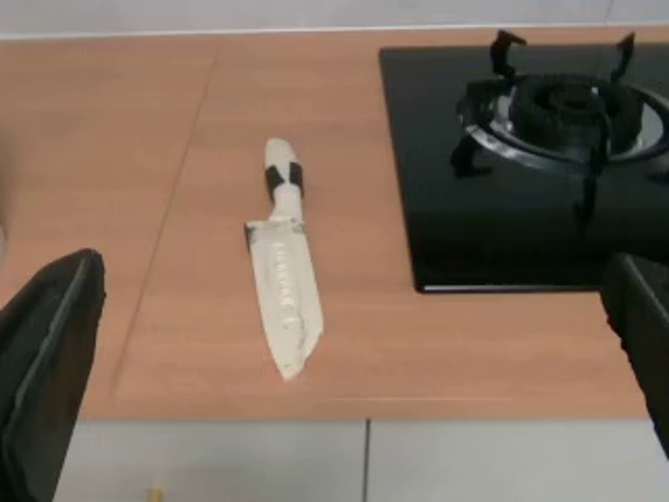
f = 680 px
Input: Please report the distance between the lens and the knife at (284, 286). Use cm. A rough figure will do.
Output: ~45 centimeters.
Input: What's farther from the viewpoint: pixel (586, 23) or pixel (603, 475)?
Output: Pixel (586, 23).
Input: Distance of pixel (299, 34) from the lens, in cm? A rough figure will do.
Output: ~84 centimeters.
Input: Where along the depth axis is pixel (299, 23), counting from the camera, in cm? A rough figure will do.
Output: ~85 centimeters.
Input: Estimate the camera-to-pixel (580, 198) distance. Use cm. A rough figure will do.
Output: ~55 centimeters.
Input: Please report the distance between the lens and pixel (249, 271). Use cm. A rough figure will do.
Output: ~48 centimeters.
